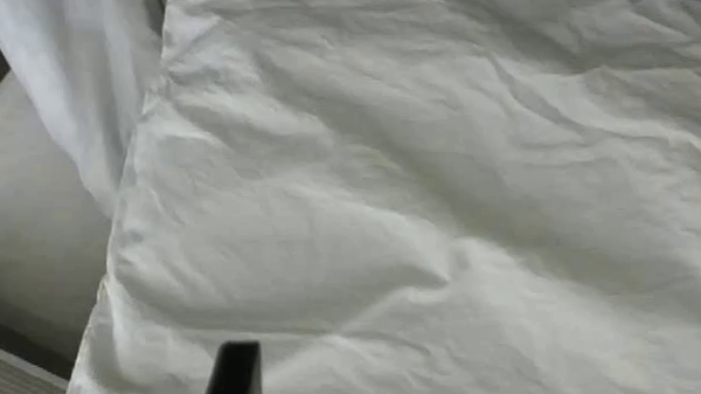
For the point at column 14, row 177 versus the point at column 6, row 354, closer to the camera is the point at column 6, row 354.
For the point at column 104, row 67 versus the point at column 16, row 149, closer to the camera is the point at column 104, row 67.
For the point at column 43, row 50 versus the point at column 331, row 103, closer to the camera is the point at column 331, row 103.
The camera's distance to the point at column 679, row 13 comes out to fifty-six centimetres.
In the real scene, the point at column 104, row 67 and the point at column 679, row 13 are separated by thirty-nine centimetres, point to point.
